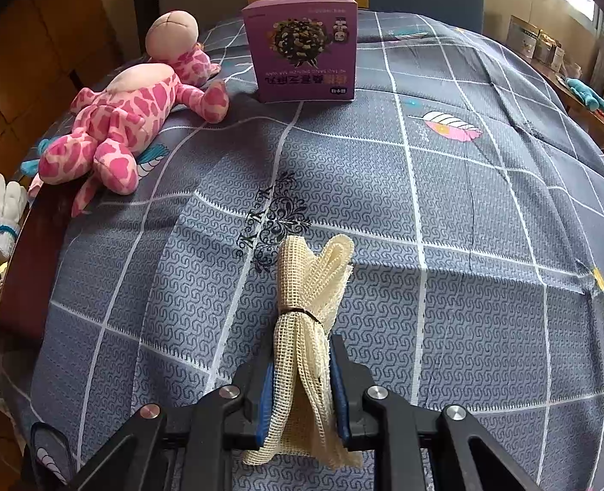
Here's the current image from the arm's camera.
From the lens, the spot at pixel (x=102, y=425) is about 9.8 cm away.
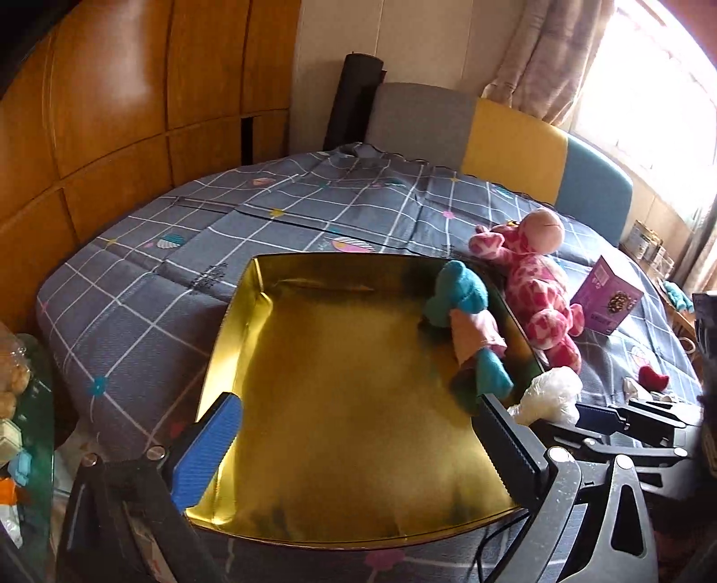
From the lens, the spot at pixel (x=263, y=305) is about 30.5 cm away.
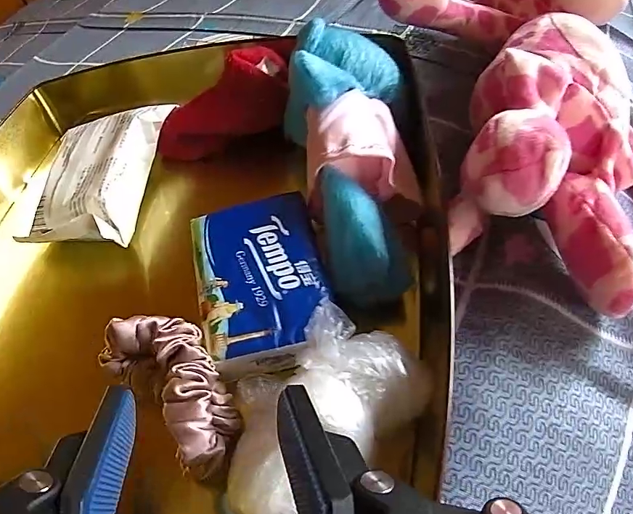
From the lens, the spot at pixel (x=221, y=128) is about 24.5 cm away.
